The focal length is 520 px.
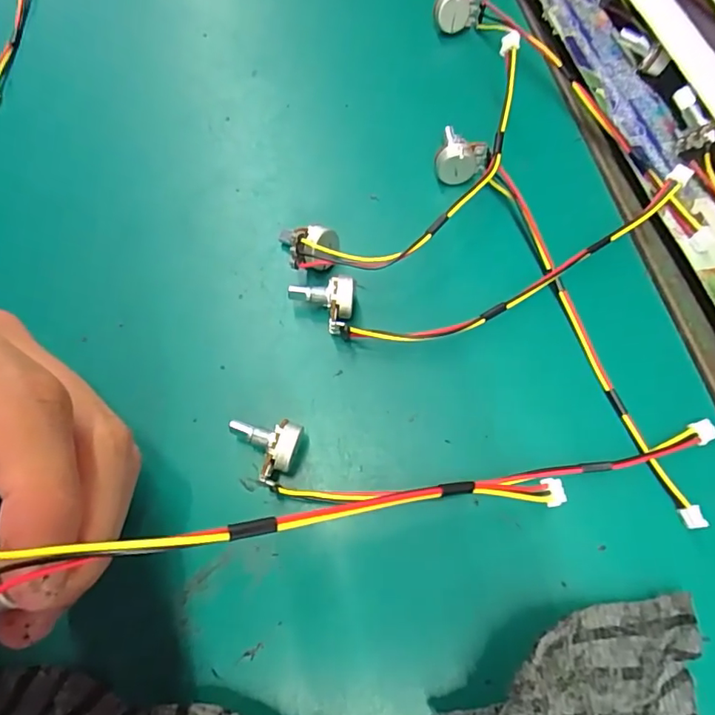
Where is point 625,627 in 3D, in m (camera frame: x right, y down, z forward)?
(0.080, 0.081, 0.155)

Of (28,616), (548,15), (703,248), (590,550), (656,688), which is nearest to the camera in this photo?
(28,616)

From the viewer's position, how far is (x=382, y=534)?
17.5cm

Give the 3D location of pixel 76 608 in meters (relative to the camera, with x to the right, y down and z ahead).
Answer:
(-0.092, 0.082, 0.169)

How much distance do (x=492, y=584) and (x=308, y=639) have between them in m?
0.062

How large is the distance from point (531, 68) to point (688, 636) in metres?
0.237

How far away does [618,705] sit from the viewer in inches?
5.78

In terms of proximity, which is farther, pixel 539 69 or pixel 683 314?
pixel 539 69

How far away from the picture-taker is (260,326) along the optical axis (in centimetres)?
20.4

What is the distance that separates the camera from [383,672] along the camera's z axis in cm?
16.1

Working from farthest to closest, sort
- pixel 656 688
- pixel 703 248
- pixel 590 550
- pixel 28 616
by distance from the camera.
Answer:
pixel 703 248 → pixel 590 550 → pixel 656 688 → pixel 28 616

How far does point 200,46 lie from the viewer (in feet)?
0.857

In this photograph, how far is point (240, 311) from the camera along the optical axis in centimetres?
20.6

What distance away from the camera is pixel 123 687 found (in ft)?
0.526

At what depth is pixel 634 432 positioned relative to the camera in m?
0.181

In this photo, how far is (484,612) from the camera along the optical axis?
16.6 centimetres

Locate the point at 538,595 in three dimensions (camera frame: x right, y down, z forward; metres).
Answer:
(0.058, 0.077, 0.167)

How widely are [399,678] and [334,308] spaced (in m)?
0.123

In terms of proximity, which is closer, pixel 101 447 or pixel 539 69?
pixel 101 447

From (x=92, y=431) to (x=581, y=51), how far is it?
0.255 meters

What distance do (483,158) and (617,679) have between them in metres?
0.190

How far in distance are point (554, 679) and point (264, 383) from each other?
0.433 feet

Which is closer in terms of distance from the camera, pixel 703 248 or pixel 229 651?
pixel 229 651
